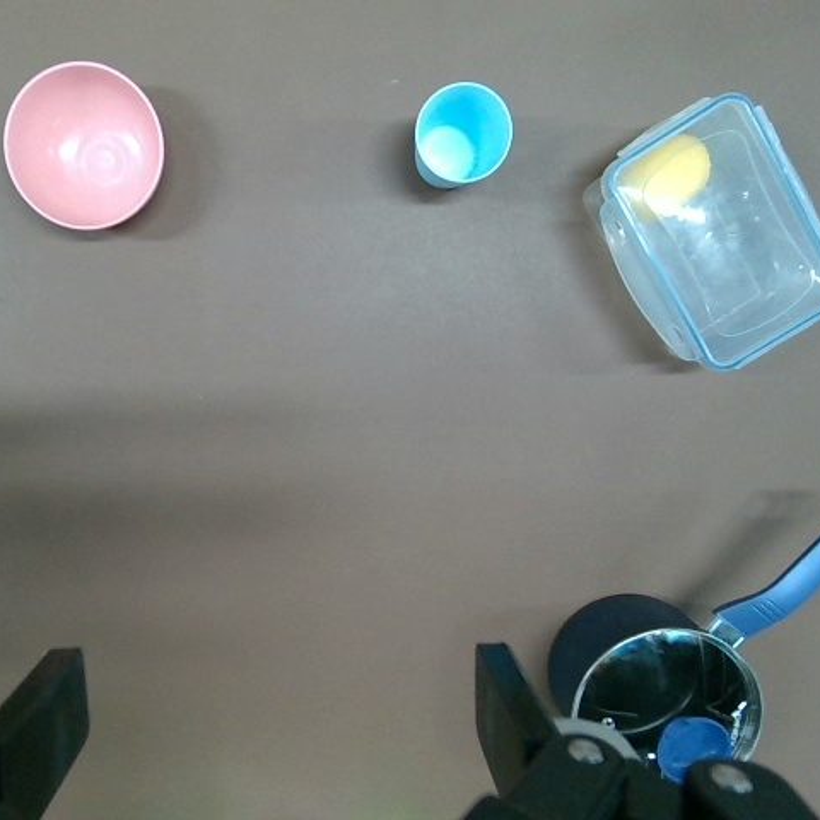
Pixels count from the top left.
Query: Set the gripper width for the cup at (x=465, y=123): how wide is it? Tell me briefly.
Result: 8 centimeters wide.
Query: What is the depth value of the pink bowl at (x=81, y=128)? Tell me briefly.
Result: 58 centimeters.
